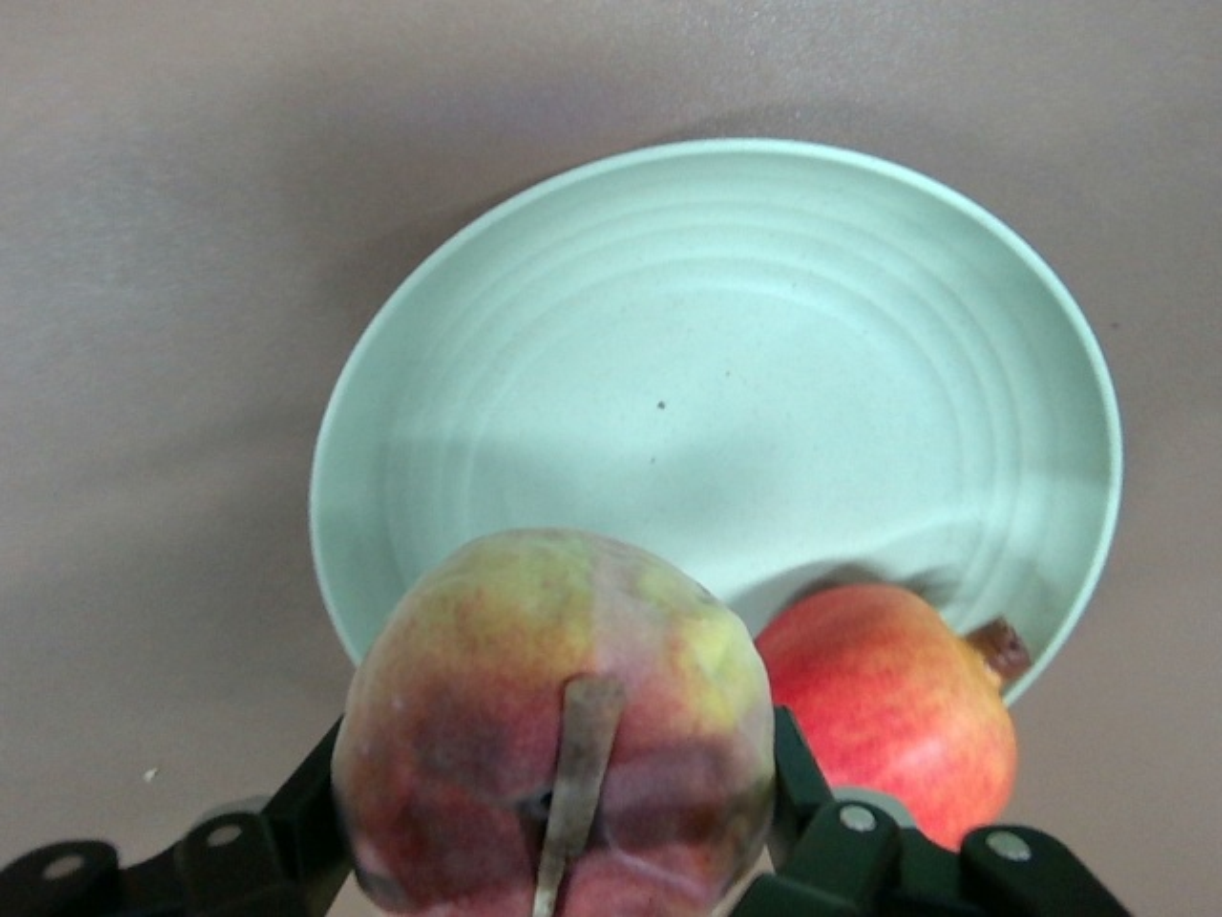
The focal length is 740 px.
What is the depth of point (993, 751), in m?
0.193
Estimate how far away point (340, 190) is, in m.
0.191
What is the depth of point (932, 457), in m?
0.221
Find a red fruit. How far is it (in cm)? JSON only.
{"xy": [892, 696], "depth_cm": 19.4}
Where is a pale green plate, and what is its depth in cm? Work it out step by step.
Location: (774, 363)
Opposite edges: (339, 384), (1120, 434)
Span in the image = sqrt((1120 - 339)^2 + (434 - 384)^2) = 783 px
Physical span ≈ 20.7 cm
Depth = focal length * physical span / span in the image = 740 * 20.7 / 783 = 19.6 cm
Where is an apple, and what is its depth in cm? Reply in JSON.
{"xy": [554, 746], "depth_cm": 10.8}
